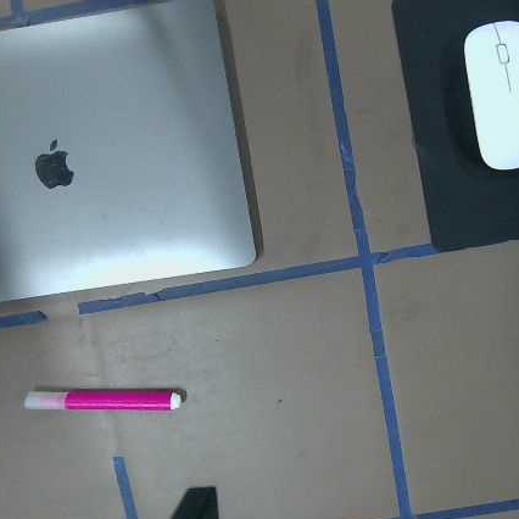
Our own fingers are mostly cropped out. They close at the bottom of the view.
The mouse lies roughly 14.5 in from the fingertips.
